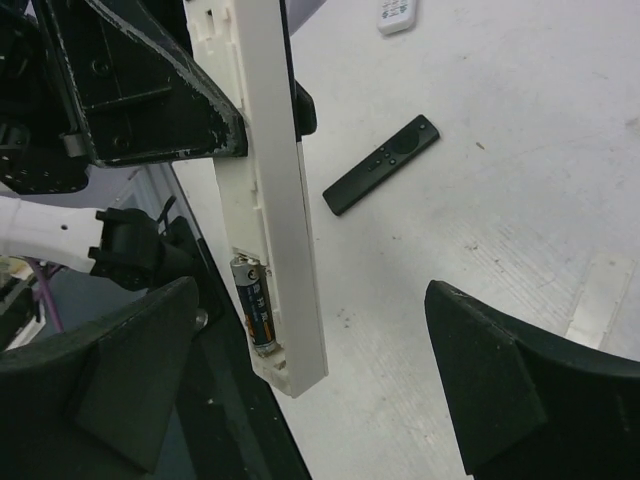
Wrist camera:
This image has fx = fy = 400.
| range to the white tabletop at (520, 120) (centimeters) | 40.0 |
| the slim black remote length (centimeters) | 15.0 |
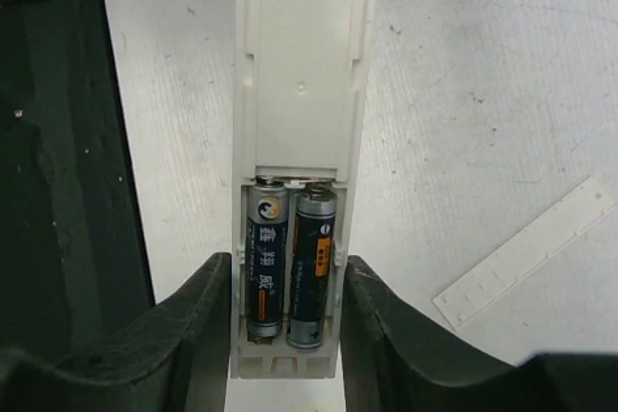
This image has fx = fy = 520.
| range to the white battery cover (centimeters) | 37.3 |
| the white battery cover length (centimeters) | 14.9 |
